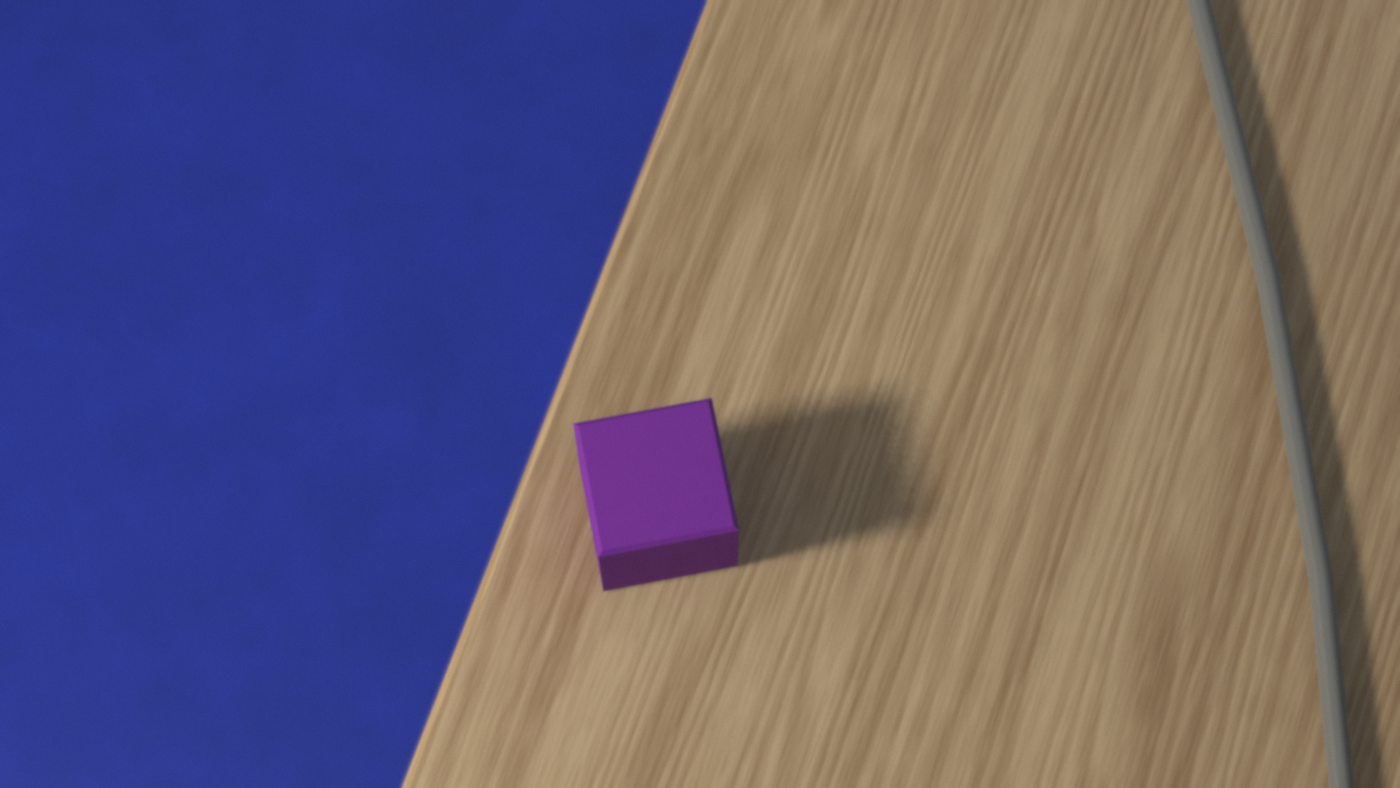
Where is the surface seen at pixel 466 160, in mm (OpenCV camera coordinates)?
(-130, -130, 1617)

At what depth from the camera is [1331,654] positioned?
0.633 metres

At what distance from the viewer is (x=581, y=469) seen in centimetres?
62.9

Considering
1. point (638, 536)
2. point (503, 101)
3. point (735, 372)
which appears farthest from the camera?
point (503, 101)

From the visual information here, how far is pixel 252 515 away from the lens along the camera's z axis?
1.551 m

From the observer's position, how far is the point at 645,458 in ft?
2.040

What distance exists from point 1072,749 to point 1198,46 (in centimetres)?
17.1

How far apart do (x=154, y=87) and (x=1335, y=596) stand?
3.645 feet

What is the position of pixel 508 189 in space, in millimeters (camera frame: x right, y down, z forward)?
(-106, -114, 1612)

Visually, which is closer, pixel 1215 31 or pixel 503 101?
pixel 1215 31

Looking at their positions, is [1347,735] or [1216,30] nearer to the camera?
[1347,735]

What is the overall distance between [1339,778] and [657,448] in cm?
16.3

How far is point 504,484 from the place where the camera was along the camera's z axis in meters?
1.557

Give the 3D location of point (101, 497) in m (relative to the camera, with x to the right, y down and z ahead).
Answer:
(-0.321, 0.055, 1.555)

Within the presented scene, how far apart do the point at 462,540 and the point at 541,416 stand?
81mm

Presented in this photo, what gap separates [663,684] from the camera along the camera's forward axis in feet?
2.090

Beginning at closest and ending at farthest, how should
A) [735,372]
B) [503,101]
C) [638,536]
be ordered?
[638,536] → [735,372] → [503,101]

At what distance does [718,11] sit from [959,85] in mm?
60

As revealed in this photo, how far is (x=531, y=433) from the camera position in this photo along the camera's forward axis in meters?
1.566

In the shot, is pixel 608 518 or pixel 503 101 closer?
pixel 608 518

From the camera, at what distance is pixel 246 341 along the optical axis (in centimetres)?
158.3

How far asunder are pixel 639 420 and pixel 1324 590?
6.11 inches

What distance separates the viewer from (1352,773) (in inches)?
24.62
